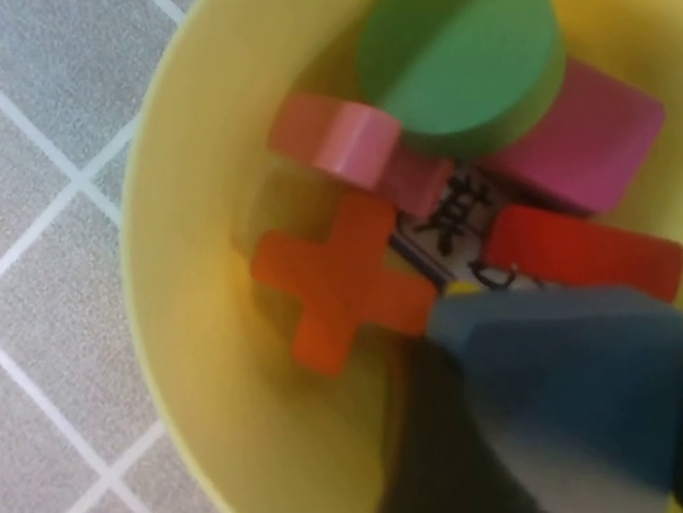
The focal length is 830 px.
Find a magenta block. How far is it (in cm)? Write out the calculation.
Position in the image: (581, 156)
Edge pixels: (545, 195), (606, 74)
Apparent span = √((606 - 545)² + (195 - 74)²) = 136 px
Physical span ≈ 2.3 cm
Distance = focal length · physical span / apparent span = 830 · 2.3 / 136 = 14.0 cm
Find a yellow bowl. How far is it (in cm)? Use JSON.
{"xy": [281, 441], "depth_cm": 14.2}
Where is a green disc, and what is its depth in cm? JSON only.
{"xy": [462, 50], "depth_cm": 14.2}
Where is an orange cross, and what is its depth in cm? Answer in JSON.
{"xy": [339, 278], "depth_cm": 15.2}
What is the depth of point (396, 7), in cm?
14.6
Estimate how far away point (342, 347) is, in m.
0.151
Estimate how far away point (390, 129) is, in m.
0.141
